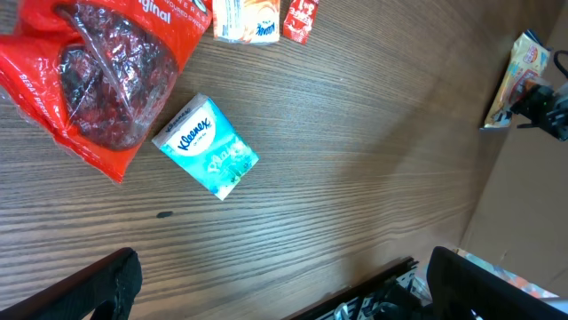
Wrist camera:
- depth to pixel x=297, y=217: 14.3 in
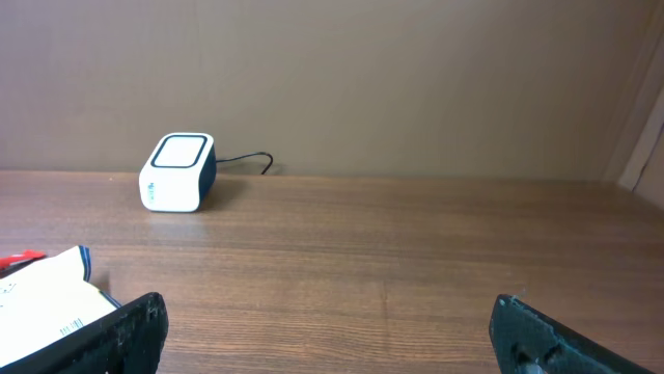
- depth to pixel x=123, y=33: 21.6 in
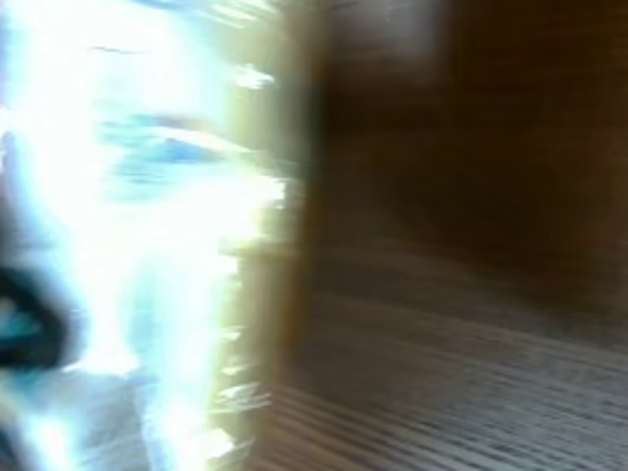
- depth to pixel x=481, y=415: 10.0 in
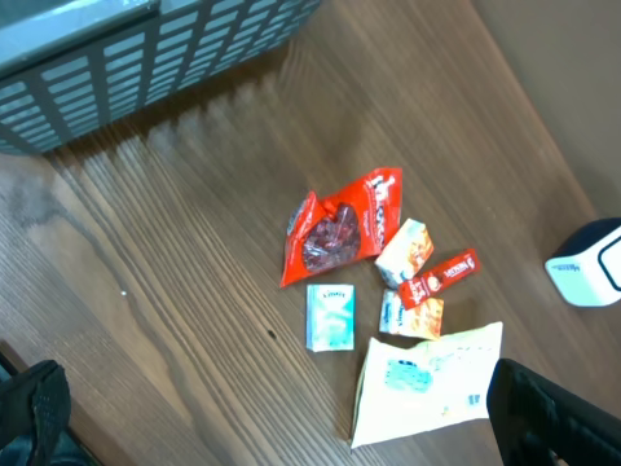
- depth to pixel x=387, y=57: 22.2 in
